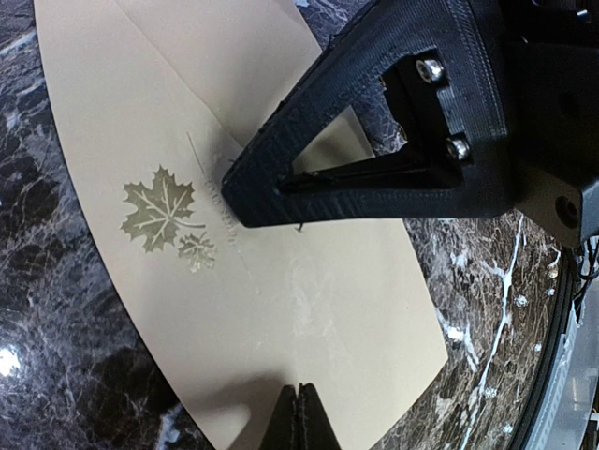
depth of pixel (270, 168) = 83mm
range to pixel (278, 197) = 87mm
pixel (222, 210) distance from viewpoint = 96mm
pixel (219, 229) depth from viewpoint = 95mm
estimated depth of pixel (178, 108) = 94mm
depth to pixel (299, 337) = 102mm
